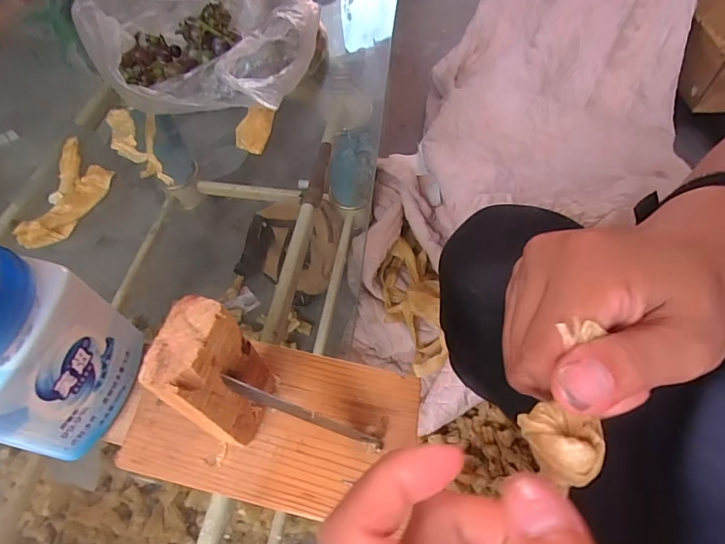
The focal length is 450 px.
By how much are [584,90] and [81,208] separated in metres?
0.948

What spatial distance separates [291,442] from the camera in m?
0.255

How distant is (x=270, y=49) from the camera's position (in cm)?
43.5

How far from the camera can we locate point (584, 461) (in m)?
0.133

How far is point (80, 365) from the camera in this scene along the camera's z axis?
24.1 cm

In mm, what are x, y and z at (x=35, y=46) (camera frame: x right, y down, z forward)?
(-892, -614, 1227)

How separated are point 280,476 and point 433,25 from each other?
4.486 ft

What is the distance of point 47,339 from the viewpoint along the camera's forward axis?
0.218m

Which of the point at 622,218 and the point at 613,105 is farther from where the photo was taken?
the point at 613,105

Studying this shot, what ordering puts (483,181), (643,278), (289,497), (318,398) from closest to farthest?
(643,278), (289,497), (318,398), (483,181)

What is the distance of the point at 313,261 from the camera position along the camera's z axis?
0.772 metres

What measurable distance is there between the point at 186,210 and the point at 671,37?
99.8 cm

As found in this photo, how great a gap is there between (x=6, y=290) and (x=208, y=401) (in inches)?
4.18

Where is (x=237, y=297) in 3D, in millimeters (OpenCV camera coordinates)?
(-235, 48, 850)

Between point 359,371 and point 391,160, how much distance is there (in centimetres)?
62.6

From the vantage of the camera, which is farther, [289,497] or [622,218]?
[622,218]

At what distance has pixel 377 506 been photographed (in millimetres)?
124

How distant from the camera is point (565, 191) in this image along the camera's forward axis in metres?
0.791

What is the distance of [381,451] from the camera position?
24.9 centimetres

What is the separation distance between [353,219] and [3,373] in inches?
25.00

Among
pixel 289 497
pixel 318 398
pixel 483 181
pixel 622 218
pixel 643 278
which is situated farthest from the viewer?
pixel 483 181

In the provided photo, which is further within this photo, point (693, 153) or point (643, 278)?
point (693, 153)

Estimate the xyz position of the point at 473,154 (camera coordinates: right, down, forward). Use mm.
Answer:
(208, -220, 843)
